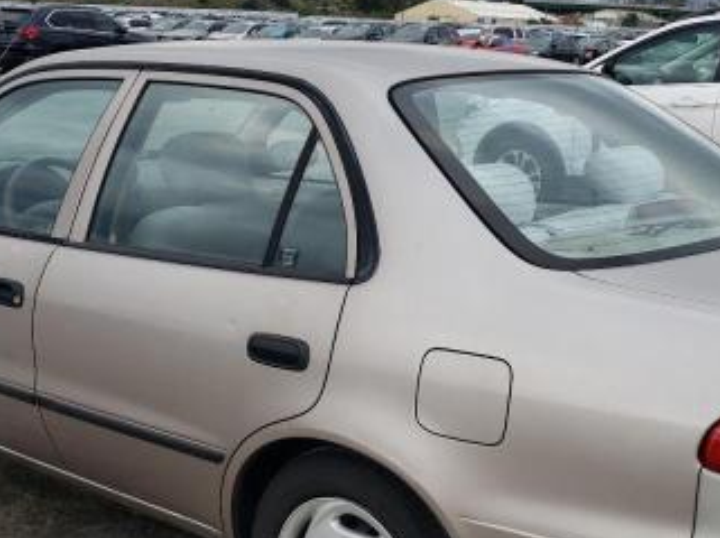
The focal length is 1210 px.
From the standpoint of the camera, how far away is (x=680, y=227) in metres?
2.86

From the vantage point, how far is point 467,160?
2768mm

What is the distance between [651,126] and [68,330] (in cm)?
167

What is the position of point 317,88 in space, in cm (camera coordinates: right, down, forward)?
(-10, -43, 293)

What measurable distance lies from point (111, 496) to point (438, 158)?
1.38m

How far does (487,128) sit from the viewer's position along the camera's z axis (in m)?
2.96

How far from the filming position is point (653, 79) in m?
8.53

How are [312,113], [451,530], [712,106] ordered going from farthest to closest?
[712,106], [312,113], [451,530]

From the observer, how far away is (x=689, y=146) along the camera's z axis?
132 inches

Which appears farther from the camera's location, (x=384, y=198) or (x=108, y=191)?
(x=108, y=191)

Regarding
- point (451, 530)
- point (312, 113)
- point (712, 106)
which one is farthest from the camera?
point (712, 106)

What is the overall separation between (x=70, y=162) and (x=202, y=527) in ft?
3.60

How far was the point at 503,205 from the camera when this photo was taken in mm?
2661

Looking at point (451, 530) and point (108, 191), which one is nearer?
point (451, 530)

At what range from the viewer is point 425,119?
283cm

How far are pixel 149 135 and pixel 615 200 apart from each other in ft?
4.06

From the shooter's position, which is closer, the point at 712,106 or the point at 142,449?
the point at 142,449

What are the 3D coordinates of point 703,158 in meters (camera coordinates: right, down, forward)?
(0.94, -0.30, 3.33)

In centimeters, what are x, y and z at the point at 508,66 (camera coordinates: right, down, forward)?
(40, -55, 334)

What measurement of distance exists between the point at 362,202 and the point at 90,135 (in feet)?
3.33

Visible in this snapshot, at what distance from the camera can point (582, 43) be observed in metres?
33.8

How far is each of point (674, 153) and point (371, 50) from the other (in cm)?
85

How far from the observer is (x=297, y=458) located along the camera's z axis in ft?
9.10
